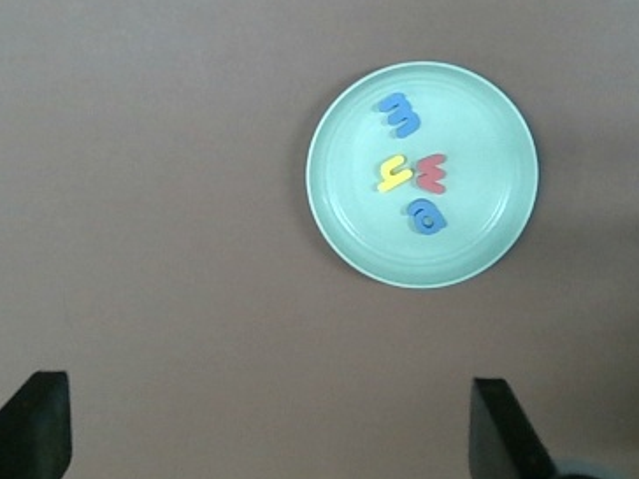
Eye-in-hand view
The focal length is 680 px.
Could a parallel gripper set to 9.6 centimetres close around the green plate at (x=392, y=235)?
No
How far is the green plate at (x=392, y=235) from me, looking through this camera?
About 62.1 centimetres
